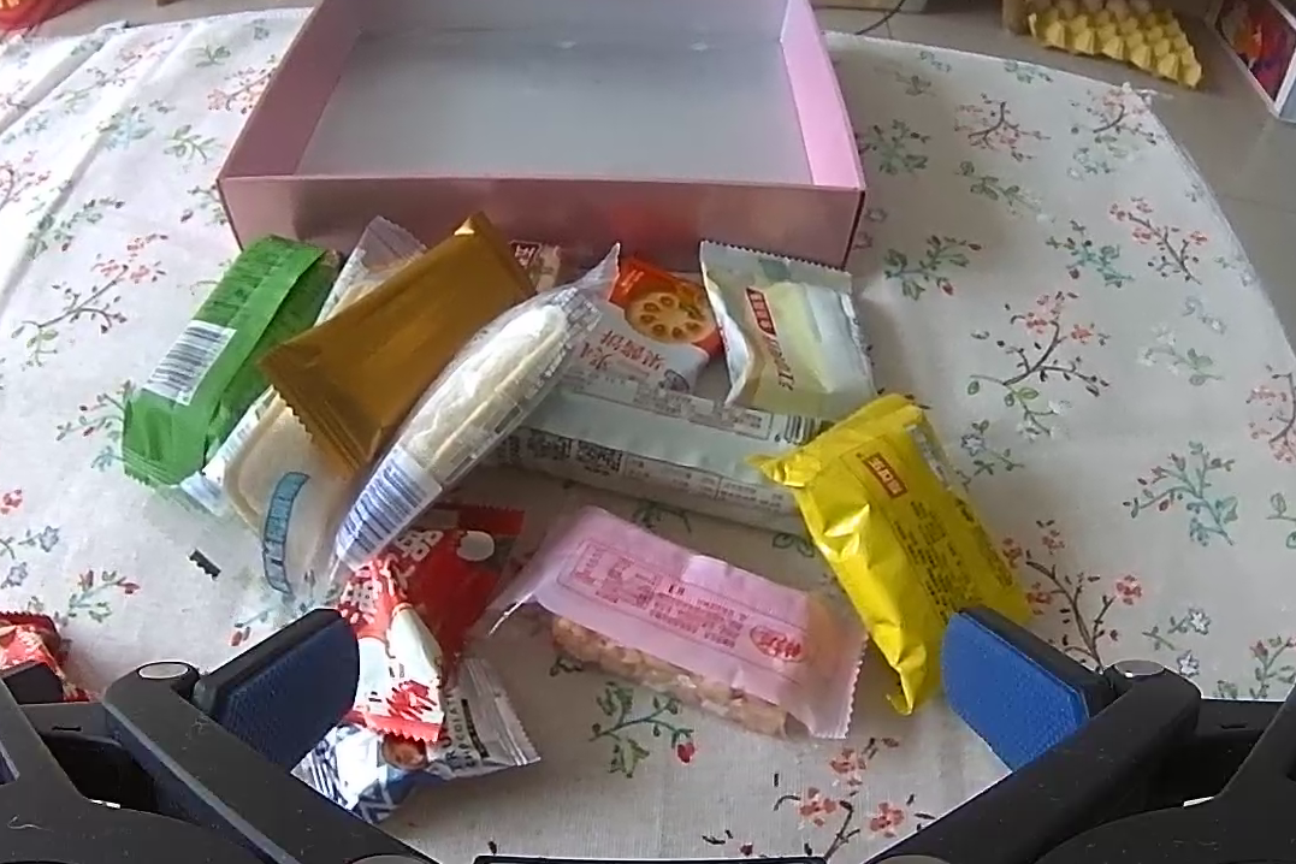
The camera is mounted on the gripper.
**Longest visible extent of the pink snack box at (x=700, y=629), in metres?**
Maybe 0.096 m.

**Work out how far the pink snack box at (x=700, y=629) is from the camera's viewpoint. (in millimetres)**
Looks like 235 mm.

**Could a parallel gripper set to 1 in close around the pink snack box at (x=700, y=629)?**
No

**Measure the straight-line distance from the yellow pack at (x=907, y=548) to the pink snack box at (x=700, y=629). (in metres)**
approx 0.062 m

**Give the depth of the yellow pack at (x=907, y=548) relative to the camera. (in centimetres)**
Roughly 24.2 cm.

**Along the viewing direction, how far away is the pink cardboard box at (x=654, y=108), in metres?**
0.432 m.

